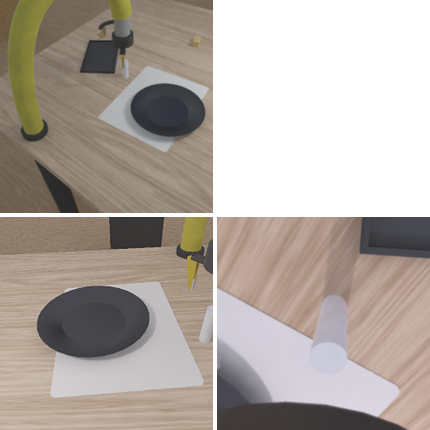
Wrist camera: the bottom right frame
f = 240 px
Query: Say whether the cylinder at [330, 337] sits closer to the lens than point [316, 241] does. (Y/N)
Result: Y.
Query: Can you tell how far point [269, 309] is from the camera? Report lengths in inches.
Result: 8.3 in.
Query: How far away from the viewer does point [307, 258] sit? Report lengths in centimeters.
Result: 18.9 cm.
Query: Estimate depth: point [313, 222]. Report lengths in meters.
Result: 0.177 m.
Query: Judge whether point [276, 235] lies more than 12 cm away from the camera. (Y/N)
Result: Y.
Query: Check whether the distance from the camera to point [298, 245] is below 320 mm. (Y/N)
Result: Y.
